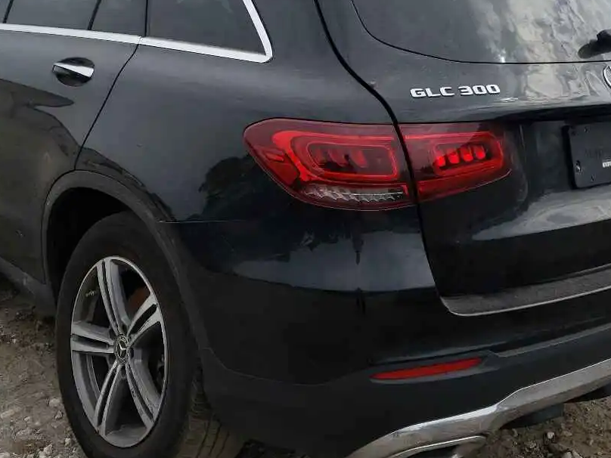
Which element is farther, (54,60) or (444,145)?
(54,60)

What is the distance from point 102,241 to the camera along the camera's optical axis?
8.75 feet

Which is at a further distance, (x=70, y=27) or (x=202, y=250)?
(x=70, y=27)

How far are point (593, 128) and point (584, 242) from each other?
299 mm

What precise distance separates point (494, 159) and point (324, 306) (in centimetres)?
54

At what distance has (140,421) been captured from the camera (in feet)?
9.19

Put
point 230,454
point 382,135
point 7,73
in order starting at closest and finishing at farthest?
point 382,135, point 230,454, point 7,73

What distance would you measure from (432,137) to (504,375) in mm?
593

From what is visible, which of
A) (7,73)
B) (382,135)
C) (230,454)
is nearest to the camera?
(382,135)

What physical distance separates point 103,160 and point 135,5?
1.71 feet

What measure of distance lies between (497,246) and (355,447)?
0.58 meters

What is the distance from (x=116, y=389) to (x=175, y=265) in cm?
60

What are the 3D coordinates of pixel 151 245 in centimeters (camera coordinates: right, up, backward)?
(-42, -4, -247)

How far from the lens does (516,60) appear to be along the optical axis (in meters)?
2.32

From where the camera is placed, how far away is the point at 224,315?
2.27 meters

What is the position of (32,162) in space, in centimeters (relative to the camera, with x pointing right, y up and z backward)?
(-90, 22, -298)

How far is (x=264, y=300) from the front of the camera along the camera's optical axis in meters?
2.18

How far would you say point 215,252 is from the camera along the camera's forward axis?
88.6 inches

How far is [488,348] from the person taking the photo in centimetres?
220

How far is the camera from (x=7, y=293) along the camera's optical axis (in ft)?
14.2

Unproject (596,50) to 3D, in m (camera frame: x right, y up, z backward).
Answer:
(0.81, 0.50, -2.52)

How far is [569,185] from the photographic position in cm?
234
